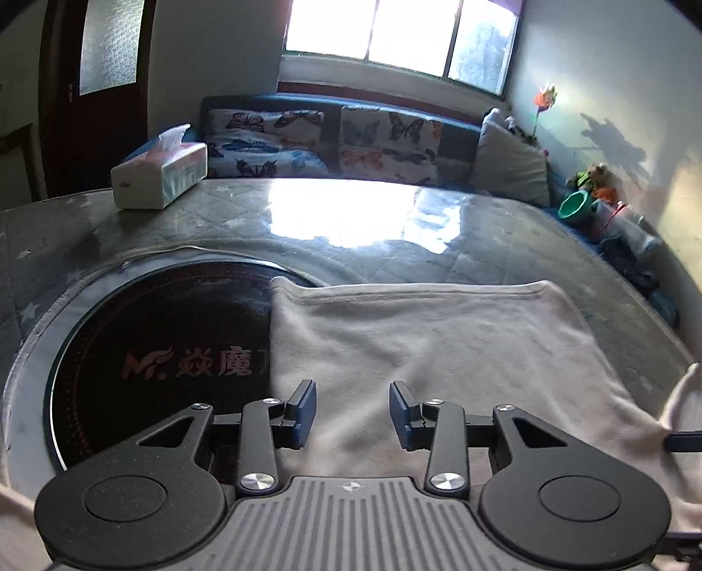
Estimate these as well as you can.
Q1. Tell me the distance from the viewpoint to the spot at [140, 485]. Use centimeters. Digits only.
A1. 5.2

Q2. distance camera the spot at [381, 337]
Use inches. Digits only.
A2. 8.8

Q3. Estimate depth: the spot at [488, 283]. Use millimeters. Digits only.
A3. 316

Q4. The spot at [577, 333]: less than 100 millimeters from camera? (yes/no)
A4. no

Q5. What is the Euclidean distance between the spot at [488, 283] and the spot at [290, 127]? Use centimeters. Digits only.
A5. 156.2

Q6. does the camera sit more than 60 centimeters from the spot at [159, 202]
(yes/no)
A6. no

